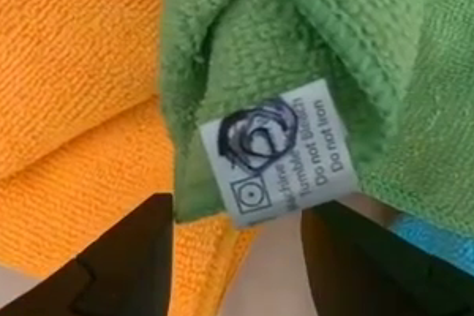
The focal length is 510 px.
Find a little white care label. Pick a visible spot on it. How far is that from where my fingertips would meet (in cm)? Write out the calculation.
Where the fingertips would meet: at (246, 211), depth ≈ 10.9 cm
Little white care label: at (283, 158), depth ≈ 8.5 cm
Ahead = object depth - fingertip depth = 8.5 - 10.9 = -2.4 cm
Right of the fingertips ≈ 0.4 cm
Down from the fingertips ≈ -1.3 cm
Total distance = √(ahead² + right² + down²) = √((-2.4)² + 0.4² + (-1.3)²) = 2.8 cm
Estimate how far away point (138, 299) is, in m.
0.07
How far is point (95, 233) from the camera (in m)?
0.15
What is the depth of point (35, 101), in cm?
14.6
